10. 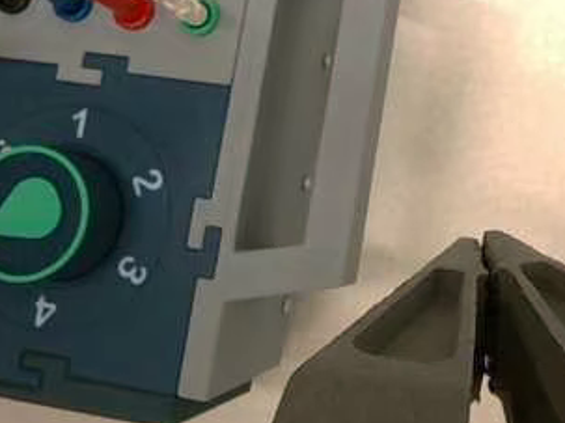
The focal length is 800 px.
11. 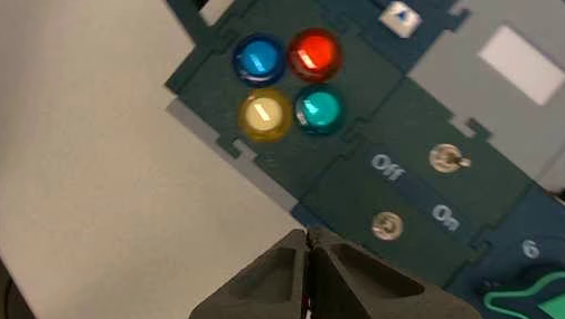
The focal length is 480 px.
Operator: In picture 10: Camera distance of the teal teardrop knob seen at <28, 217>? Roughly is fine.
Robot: Roughly 258 mm from the viewpoint.
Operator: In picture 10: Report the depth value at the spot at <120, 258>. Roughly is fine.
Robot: Roughly 271 mm from the viewpoint.
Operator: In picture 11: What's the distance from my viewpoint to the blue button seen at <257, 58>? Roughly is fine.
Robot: I'd estimate 280 mm.
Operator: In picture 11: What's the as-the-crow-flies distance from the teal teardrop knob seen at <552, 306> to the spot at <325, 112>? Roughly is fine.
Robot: Best guess: 166 mm.
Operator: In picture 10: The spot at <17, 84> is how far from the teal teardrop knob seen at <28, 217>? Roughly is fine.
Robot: I get 54 mm.
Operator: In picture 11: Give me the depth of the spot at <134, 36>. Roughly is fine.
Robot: 383 mm or so.
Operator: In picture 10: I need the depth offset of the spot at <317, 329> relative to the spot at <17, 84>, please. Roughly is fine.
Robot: The gap is 52 mm.
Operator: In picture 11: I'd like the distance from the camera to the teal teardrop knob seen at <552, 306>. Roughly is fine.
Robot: About 261 mm from the camera.
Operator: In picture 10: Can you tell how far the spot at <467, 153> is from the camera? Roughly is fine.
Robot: It's roughly 319 mm from the lens.
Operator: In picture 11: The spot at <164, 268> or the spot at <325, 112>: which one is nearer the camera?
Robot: It looks like the spot at <325, 112> is nearer.
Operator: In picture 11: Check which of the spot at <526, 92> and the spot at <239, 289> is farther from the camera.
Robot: The spot at <526, 92>, I'd say.
